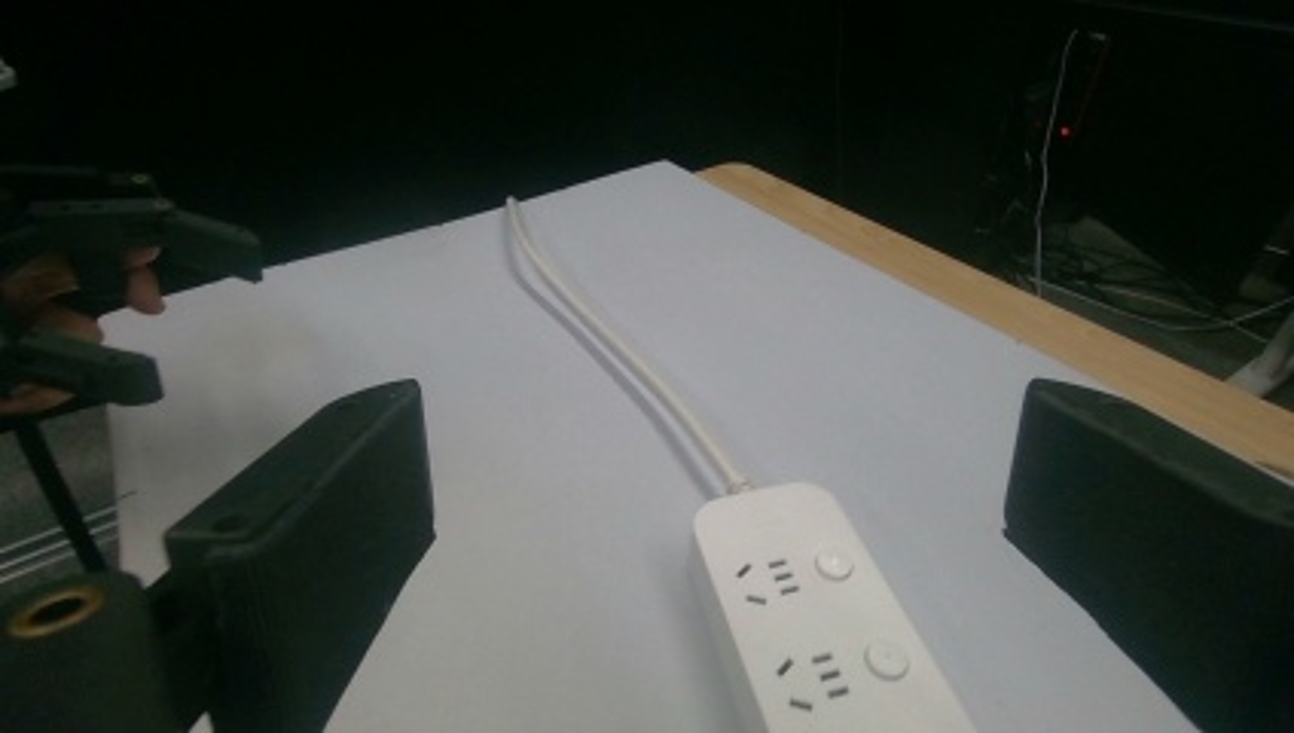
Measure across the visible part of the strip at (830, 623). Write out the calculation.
True size ~ 6.8 cm
Endpoints: (736, 680), (885, 590)
Size in pixels = sqrt((885 - 736)**2 + (680 - 590)**2) = 174 px
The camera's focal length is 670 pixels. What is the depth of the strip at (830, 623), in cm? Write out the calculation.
Distance = focal length * true size / size in pixels = 670 * 6.8 / 174 = 26.2 cm
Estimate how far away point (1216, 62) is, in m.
1.279
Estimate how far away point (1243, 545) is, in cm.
6.4
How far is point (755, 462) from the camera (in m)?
0.352
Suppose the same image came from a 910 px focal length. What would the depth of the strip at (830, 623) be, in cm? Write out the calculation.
Distance = focal length * true size / size in pixels = 910 * 6.8 / 174 = 35.6 cm
